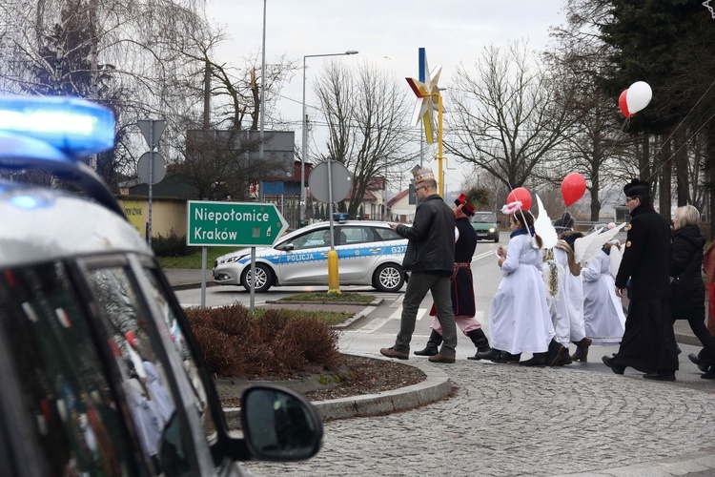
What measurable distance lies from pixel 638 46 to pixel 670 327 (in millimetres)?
16296

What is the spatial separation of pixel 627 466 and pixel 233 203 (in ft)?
21.0

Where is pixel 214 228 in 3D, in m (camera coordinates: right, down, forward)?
(-1.57, -0.11, 11.61)

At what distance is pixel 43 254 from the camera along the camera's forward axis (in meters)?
1.53

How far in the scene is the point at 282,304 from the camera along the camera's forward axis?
18.7 m

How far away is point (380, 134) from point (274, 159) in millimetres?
26298

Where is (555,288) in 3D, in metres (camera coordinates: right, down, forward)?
(2.17, 0.55, 11.59)

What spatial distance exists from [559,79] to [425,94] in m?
27.7

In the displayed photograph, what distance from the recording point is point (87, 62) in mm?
25344

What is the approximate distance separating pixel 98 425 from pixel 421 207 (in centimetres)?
895

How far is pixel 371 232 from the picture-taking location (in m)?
22.5

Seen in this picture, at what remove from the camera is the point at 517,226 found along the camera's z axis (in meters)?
11.4

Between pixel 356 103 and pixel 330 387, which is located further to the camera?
pixel 356 103

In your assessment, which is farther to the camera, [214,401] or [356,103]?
[356,103]

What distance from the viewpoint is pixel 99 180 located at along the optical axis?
6.80 ft

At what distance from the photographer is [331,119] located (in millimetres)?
60688

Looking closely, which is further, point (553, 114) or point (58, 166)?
point (553, 114)

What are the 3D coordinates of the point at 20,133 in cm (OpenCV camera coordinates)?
(-61, -19, 192)

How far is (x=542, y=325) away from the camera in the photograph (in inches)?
441

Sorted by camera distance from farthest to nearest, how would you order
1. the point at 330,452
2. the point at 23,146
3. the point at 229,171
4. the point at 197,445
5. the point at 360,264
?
the point at 229,171
the point at 360,264
the point at 330,452
the point at 197,445
the point at 23,146

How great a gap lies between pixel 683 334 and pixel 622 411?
676 centimetres

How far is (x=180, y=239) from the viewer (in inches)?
1350

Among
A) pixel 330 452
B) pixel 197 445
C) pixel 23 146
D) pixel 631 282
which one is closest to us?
pixel 23 146
